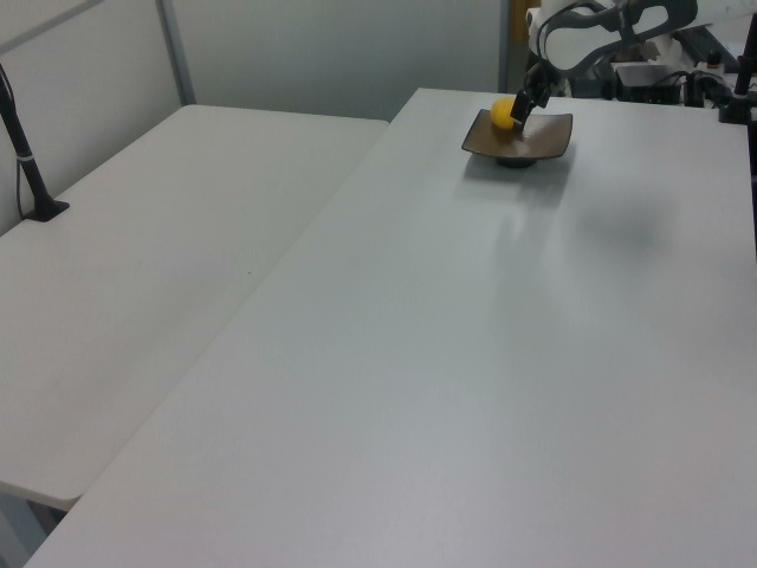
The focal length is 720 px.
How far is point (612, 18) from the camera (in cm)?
107.2
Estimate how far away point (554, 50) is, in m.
1.154
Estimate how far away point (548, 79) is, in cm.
133.9
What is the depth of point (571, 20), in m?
1.125
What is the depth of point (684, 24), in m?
1.016
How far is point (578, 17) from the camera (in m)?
1.128
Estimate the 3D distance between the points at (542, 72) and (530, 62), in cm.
3.0
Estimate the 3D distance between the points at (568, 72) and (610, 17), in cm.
11.8
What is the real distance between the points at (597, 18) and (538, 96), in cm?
29.6
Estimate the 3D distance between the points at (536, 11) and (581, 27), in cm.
24.6
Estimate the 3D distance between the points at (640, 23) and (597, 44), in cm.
7.5
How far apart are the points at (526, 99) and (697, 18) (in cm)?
38.2
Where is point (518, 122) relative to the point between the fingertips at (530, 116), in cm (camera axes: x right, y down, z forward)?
-3.3, 2.3, -4.7
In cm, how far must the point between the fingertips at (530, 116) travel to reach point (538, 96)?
8.5
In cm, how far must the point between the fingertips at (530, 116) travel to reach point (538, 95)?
8.6
